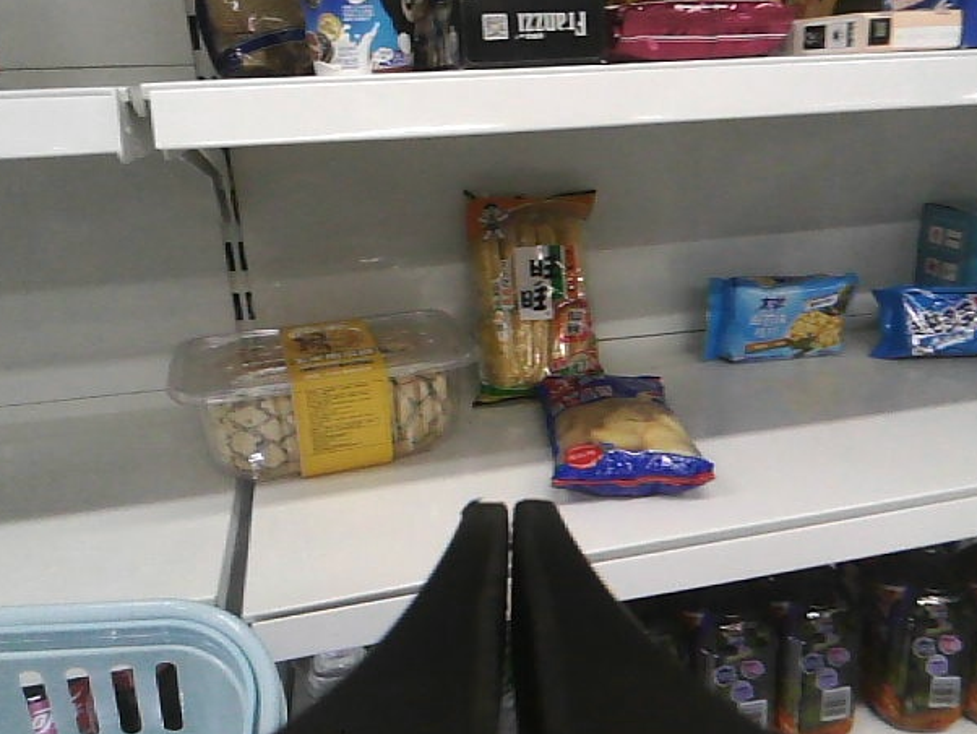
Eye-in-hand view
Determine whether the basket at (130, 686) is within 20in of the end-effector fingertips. Yes.
